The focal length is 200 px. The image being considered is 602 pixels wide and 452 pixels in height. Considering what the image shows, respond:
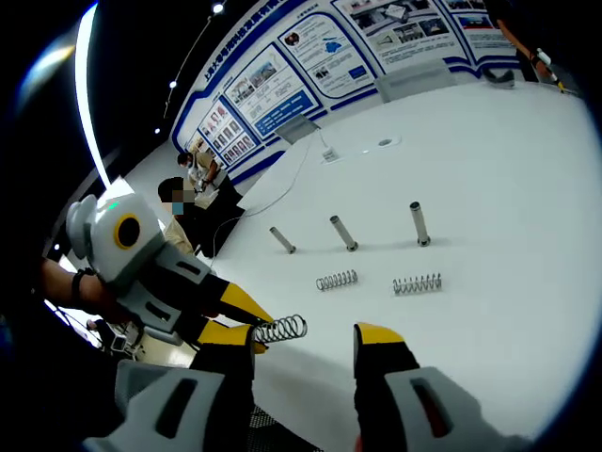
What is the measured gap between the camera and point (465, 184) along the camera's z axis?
8.39 inches

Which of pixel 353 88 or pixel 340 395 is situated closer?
pixel 340 395

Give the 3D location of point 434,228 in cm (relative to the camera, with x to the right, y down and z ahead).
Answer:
(16.0, -0.6, 20.8)

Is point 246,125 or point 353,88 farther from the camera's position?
point 246,125

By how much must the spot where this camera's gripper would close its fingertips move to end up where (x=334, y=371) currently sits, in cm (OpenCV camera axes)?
(2.5, 7.5, 3.5)

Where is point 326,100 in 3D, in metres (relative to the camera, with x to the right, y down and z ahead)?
(0.252, -1.535, 1.901)

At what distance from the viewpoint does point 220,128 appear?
2.87 m

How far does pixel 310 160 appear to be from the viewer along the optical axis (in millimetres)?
689

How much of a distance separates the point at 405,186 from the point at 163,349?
307.2 centimetres

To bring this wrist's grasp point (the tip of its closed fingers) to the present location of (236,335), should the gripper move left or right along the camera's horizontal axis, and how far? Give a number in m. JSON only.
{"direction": "left", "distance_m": 0.040}

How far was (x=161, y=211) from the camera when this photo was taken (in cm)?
359.2

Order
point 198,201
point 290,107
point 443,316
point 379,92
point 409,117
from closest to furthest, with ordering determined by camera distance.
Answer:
point 443,316 < point 409,117 < point 379,92 < point 198,201 < point 290,107

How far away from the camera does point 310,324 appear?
0.22 metres

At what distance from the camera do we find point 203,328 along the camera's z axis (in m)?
0.12

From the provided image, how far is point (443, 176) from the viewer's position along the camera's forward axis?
9.91 inches

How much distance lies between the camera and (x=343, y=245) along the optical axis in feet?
0.94

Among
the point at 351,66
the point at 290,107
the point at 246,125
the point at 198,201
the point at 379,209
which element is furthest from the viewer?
the point at 246,125

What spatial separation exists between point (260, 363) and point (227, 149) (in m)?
3.74

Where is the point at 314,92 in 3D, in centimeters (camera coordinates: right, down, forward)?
(11.2, -162.9, 187.2)

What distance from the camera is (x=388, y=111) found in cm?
66.7

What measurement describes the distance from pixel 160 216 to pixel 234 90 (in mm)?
3110

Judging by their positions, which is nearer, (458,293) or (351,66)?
(458,293)

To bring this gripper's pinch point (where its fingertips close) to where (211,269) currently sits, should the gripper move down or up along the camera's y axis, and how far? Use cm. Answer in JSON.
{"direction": "up", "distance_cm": 3.0}

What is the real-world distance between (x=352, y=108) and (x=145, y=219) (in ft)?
7.63

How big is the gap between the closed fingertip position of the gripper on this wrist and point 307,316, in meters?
0.11

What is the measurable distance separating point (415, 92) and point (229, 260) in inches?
42.95

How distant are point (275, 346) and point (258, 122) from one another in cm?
298.4
